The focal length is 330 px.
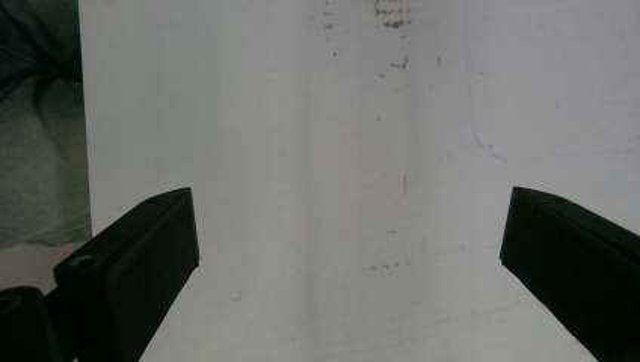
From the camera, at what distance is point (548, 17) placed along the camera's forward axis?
28.5cm

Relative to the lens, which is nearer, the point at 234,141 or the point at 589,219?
the point at 589,219

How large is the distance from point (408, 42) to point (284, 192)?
158 mm

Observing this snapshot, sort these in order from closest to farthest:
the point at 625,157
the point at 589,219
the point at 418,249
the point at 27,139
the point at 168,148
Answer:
the point at 589,219, the point at 168,148, the point at 418,249, the point at 625,157, the point at 27,139

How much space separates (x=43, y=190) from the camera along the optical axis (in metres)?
0.314

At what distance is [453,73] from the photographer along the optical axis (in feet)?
0.894

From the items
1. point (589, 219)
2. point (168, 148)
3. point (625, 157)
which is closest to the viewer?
point (589, 219)

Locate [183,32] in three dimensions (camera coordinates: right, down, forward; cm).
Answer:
(-10.2, -11.2, 24.6)

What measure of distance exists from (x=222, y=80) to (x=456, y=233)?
22.3cm

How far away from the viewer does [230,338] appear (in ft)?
0.807

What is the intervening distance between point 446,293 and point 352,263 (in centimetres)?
8.3

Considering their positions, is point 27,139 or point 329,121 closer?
point 329,121

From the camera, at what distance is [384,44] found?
0.870 feet

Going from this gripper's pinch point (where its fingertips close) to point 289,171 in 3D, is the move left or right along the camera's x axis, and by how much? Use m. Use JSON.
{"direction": "left", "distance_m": 0.032}

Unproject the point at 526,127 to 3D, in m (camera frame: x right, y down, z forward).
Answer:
(0.178, -0.046, 0.280)

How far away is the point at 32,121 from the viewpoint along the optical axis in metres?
0.319

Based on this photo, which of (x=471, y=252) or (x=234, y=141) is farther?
(x=471, y=252)

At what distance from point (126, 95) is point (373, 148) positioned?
0.191 m

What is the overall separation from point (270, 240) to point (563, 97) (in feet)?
0.919

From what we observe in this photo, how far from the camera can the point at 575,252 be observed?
2.88 inches

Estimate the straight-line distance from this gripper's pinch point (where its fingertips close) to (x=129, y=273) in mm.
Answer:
68

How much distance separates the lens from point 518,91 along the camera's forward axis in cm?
28.0

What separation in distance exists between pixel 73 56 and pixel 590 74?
1.790 ft

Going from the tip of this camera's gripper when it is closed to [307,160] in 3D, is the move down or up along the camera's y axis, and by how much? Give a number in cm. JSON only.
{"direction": "up", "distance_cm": 2.2}

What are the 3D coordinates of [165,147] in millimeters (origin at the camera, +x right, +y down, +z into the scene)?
(-114, -25, 243)

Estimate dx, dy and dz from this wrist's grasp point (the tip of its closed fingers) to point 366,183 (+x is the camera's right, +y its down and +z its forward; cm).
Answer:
(2.8, -0.4, 14.9)

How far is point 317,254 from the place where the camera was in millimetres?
256
